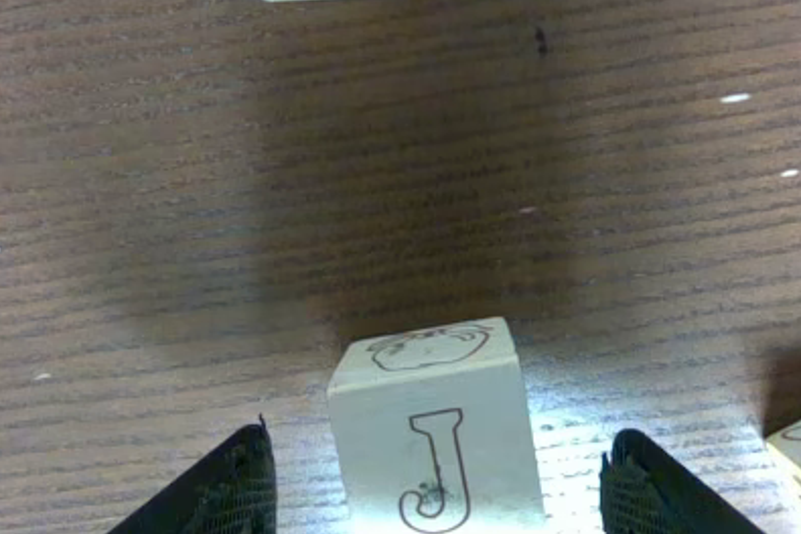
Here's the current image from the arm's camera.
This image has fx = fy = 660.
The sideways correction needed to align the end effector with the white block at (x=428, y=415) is 1 millimeter left.
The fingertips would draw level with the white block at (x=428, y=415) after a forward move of 6 millimeters.
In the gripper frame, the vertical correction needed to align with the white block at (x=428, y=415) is 4 millimeters up.
